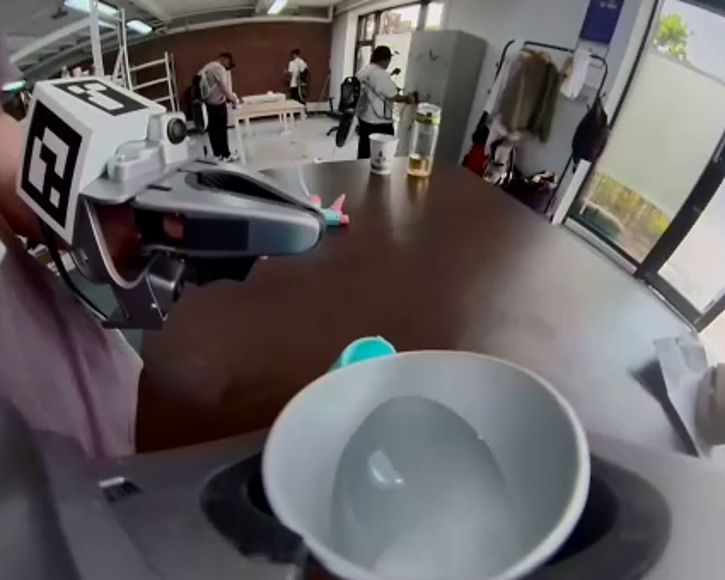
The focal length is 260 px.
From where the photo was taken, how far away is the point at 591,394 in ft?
0.693

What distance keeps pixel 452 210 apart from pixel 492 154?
2.097m

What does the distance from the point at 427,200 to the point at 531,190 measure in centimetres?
193.2

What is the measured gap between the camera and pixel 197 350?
27.4 cm

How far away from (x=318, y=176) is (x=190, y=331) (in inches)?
17.99

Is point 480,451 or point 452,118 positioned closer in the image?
point 480,451

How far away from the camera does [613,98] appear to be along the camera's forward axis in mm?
1125

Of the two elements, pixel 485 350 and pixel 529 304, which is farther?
pixel 529 304

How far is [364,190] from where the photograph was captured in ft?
1.808

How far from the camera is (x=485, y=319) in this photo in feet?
0.979

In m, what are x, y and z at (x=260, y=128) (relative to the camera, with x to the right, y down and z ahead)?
(-2.241, -3.283, 4.887)

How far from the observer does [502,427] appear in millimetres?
79

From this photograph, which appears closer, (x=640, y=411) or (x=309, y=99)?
(x=640, y=411)

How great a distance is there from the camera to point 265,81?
5.368m

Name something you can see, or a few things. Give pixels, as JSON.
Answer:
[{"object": "container", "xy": [362, 352]}, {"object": "cup", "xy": [432, 476]}]

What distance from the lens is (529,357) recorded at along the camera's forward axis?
0.256 m

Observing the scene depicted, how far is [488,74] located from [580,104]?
1163 mm

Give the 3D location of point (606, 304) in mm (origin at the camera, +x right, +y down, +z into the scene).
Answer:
(411, 23, 313)
